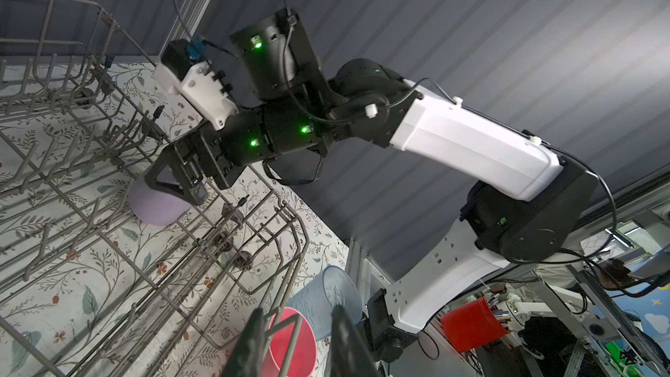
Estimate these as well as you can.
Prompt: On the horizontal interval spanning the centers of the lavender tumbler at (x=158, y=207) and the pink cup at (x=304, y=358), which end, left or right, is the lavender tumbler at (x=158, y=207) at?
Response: left

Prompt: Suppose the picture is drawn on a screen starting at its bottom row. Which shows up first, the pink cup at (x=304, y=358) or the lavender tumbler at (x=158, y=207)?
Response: the pink cup

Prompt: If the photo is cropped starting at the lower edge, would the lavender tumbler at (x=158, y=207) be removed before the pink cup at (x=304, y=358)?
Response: no

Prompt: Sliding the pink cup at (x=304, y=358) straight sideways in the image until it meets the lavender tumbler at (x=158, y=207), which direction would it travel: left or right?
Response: left

